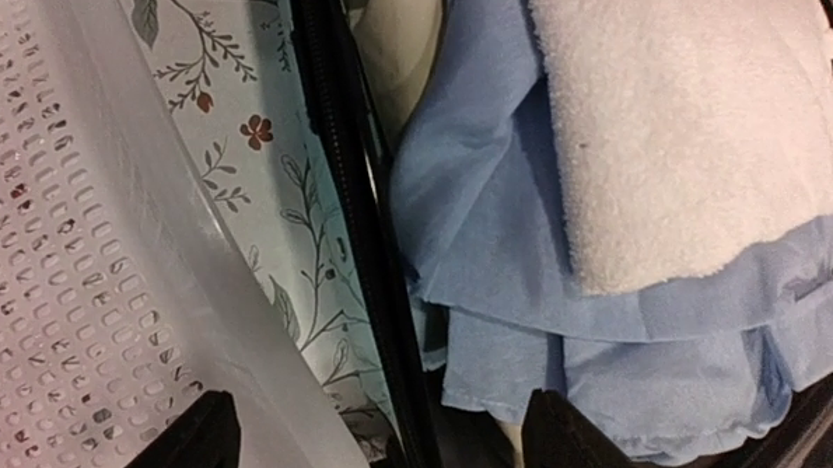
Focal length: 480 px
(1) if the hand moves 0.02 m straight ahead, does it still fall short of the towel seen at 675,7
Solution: Yes.
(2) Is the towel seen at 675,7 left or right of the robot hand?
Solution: Right.
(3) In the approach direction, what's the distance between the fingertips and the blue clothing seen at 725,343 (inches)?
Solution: 1.1 in.
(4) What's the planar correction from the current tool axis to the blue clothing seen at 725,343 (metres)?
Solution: Right 0.119 m; down 0.021 m.
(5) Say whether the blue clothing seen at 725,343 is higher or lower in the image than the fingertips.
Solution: Higher.
